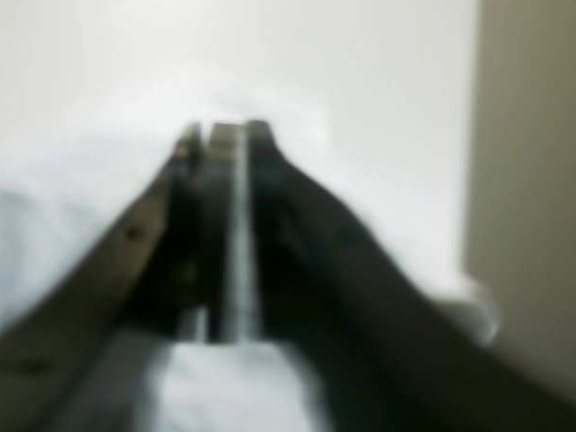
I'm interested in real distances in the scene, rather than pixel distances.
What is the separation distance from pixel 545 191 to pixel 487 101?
6.8 centimetres

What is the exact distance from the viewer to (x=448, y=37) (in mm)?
371

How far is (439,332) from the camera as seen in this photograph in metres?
0.07

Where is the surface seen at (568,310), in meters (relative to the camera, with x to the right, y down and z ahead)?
(0.150, 0.050, 0.302)

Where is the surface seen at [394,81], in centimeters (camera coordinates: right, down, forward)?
(6.8, -8.8, 34.5)

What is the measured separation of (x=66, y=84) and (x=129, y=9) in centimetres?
7.1

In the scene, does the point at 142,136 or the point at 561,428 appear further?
the point at 142,136

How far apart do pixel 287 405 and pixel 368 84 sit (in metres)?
0.20

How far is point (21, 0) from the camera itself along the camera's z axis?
1.025 feet

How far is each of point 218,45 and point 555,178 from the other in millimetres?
225

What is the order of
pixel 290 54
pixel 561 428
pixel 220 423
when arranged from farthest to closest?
pixel 290 54
pixel 220 423
pixel 561 428

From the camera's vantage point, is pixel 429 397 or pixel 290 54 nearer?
pixel 429 397

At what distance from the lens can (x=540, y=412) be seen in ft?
0.18

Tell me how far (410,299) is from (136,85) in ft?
0.89

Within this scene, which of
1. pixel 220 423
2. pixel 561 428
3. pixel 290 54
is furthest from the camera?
pixel 290 54

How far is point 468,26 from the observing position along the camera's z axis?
380mm

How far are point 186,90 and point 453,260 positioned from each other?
0.18 m

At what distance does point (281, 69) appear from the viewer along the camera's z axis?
1.083 feet

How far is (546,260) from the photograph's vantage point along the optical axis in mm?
312

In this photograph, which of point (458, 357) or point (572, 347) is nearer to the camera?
point (458, 357)

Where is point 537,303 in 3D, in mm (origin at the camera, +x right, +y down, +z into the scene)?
(133, 47, 300)

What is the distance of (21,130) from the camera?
0.909 ft

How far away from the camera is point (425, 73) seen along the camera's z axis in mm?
353
